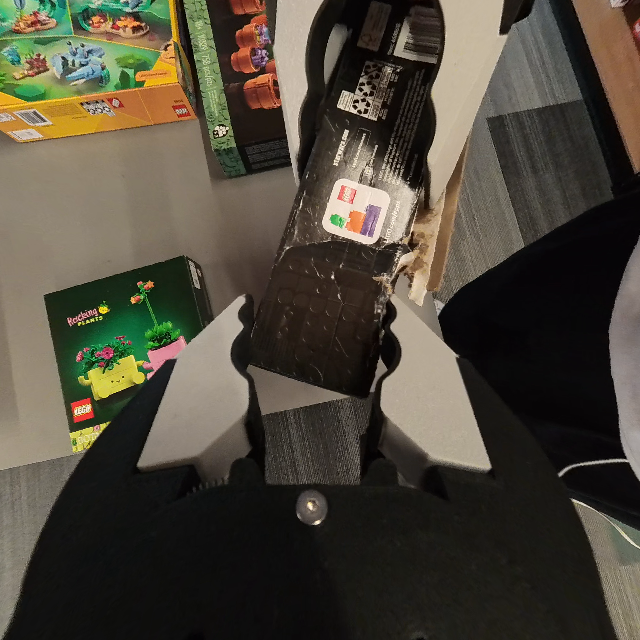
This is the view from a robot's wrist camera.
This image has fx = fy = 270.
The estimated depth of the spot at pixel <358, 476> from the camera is 39.9 inches.
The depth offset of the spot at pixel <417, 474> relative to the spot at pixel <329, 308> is -2.4 inches.
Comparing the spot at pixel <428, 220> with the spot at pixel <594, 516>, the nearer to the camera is the spot at pixel <428, 220>.
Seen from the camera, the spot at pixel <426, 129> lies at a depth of 5.5 inches.
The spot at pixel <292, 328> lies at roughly 4.9 inches from the camera.
